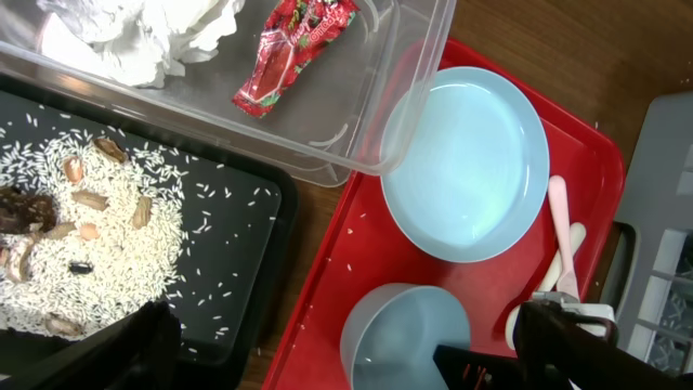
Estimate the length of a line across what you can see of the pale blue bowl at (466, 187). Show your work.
True size ≈ 18.4 cm
Edges: (429, 254), (516, 88)
Size in pixels = √((516 - 429)² + (254 - 88)²) = 187 px
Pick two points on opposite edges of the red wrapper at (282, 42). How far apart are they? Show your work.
True size ≈ 4.4 cm
Edges: (265, 26), (307, 65)
Size in pixels = √((307 - 265)² + (65 - 26)²) = 57 px
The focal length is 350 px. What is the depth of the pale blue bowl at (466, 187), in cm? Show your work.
Distance = focal length × true size / size in pixels = 350 × 18.4 / 187 = 34.4 cm
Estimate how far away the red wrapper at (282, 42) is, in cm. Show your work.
Distance = focal length × true size / size in pixels = 350 × 4.4 / 57 = 27.0 cm
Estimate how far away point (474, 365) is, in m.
0.29
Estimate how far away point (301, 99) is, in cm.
30.5
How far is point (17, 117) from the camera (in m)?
0.25
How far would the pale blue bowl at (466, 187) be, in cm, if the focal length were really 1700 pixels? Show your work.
Distance = focal length × true size / size in pixels = 1700 × 18.4 / 187 = 167.3 cm
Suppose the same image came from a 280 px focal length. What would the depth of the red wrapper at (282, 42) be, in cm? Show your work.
Distance = focal length × true size / size in pixels = 280 × 4.4 / 57 = 21.6 cm
